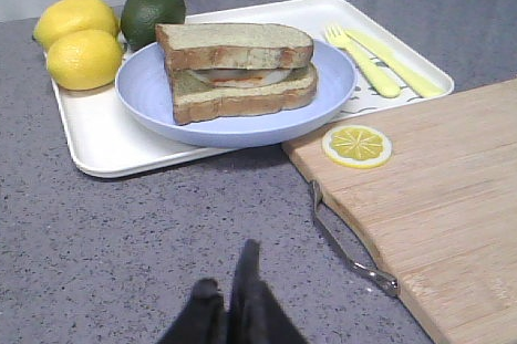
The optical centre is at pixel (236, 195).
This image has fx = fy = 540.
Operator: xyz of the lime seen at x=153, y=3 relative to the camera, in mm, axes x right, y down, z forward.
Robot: (-89, -204, 580)
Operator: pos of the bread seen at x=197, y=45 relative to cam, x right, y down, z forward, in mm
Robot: (-33, -127, 461)
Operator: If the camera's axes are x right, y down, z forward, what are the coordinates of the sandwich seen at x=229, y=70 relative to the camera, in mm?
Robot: (-6, -112, 484)
